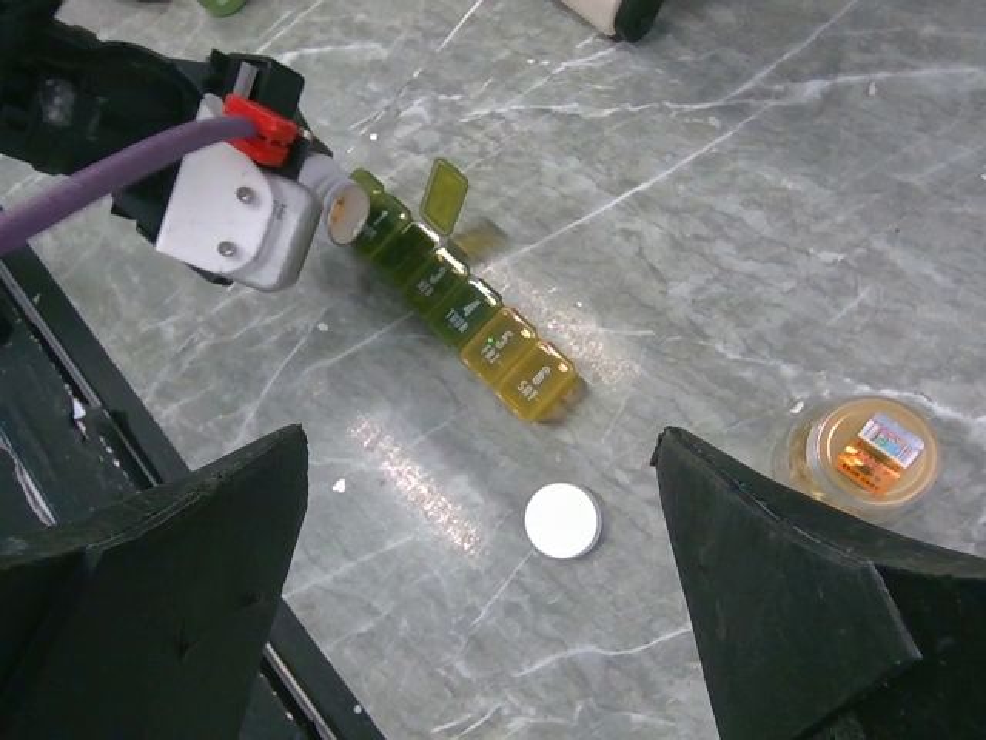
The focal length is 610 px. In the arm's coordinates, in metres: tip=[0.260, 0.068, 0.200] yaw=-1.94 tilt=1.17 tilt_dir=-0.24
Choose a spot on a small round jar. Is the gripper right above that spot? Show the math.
Small round jar: at (874, 452)
Spot straight below the gripper: (601, 493)
Error right in the picture ≈ 0.110 m
Error up in the picture ≈ 0.005 m
Picture right, in the arm's axes = (cos(yaw), sin(yaw)) = (cos(-1.94), sin(-1.94)) = (-0.361, -0.933)
Picture up, in the arm's axes = (-sin(yaw), cos(yaw)) = (0.933, -0.361)
Move = error right × picture right + error up × picture up = 0.110 × (-0.361, -0.933) + 0.005 × (0.933, -0.361) = (-0.035, -0.104) m
Goal = tip + move = (0.260, 0.068) + (-0.035, -0.104) = (0.225, -0.036) m
Distance to move = √((-0.035)² + (-0.104)²) = 0.110 m
Lined up (within 0.02 m)? 0.110 ≥ 0.02, so no
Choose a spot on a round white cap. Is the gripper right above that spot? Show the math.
Round white cap: at (561, 520)
Spot straight below the gripper: (601, 493)
Error right in the picture ≈ -0.020 m
Error up in the picture ≈ -0.014 m
Picture right, in the arm's axes = (cos(yaw), sin(yaw)) = (cos(-1.94), sin(-1.94)) = (-0.361, -0.933)
Picture up, in the arm's axes = (-sin(yaw), cos(yaw)) = (0.933, -0.361)
Move = error right × picture right + error up × picture up = -0.020 × (-0.361, -0.933) + (-0.014) × (0.933, -0.361) = (-0.006, 0.024) m
Goal = tip + move = (0.260, 0.068) + (-0.006, 0.024) = (0.254, 0.092) m
Distance to move = √((-0.006)² + 0.024²) = 0.025 m
Lined up (within 0.02 m)? 0.025 ≥ 0.02, so no
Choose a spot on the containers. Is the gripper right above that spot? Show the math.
Containers: at (458, 312)
Spot straight below the gripper: (601, 493)
Error right in the picture ≈ -0.074 m
Error up in the picture ≈ 0.101 m
Picture right, in the arm's axes = (cos(yaw), sin(yaw)) = (cos(-1.94), sin(-1.94)) = (-0.361, -0.933)
Picture up, in the arm's axes = (-sin(yaw), cos(yaw)) = (0.933, -0.361)
Move = error right × picture right + error up × picture up = -0.074 × (-0.361, -0.933) + 0.101 × (0.933, -0.361) = (0.121, 0.033) m
Goal = tip + move = (0.260, 0.068) + (0.121, 0.033) = (0.381, 0.101) m
Distance to move = √(0.121² + 0.033²) = 0.125 m
Lined up (within 0.02 m)? 0.125 ≥ 0.02, so no
